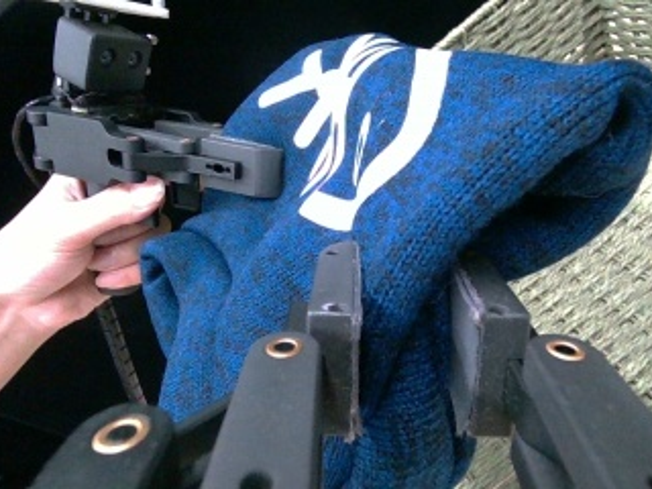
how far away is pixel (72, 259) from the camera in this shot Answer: 0.218 meters.
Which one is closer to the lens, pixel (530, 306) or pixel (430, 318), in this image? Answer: Pixel (430, 318).
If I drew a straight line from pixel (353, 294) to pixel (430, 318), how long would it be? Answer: 0.022 meters.
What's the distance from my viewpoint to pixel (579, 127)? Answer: 0.071 meters.
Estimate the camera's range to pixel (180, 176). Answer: 0.209 meters.
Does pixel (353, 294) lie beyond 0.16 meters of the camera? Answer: No.
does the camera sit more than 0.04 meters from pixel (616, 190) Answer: Yes.
